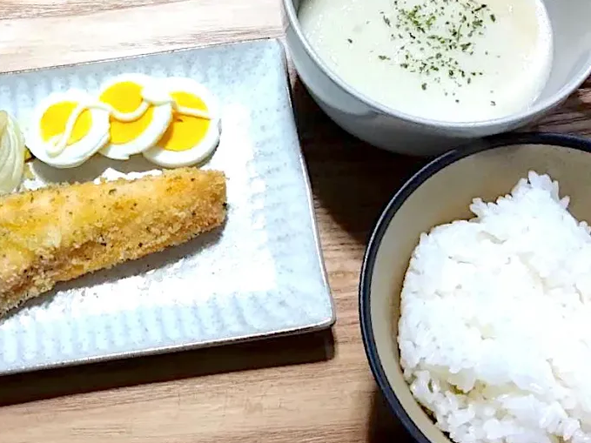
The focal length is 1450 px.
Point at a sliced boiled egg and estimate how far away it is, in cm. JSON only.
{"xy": [187, 126], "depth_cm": 61.8}
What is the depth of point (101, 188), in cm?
60.7
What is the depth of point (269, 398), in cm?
56.8
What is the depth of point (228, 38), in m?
0.640
